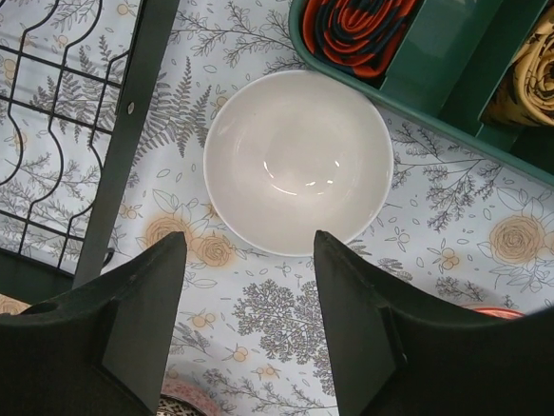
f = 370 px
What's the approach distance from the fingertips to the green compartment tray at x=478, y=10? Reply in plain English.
About 7.3 inches.
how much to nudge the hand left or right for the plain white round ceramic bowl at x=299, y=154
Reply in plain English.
I'd say 1.5 inches right.
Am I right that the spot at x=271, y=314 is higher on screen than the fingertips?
No.
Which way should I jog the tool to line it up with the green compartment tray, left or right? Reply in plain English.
Right, judging by the image.
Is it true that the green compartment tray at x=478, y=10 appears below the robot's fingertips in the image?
No.
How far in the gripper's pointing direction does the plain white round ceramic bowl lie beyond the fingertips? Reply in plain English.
5.0 inches in the pointing direction.
